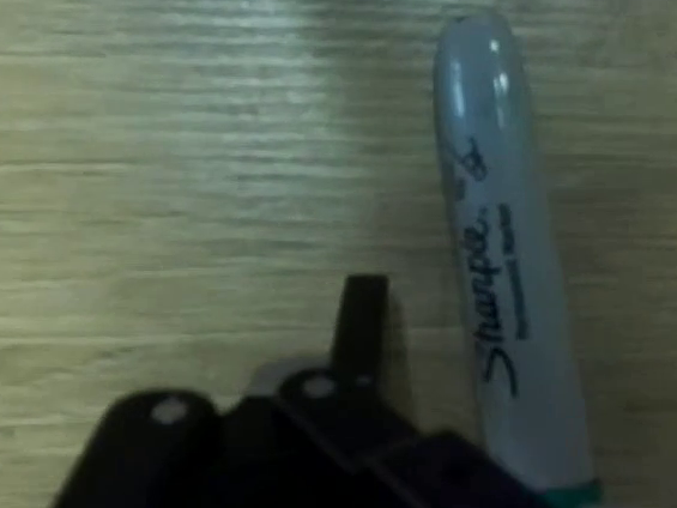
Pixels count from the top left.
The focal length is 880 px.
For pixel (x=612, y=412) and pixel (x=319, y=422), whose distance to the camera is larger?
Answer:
pixel (x=612, y=412)
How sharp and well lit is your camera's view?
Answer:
The view is dim and rather blurry, with a soft patch of light reflecting off the surface.
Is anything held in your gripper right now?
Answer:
No, nothing is held.
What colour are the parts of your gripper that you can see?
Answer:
The visible parts of the gripper are black, with small paler round spots at the joints.
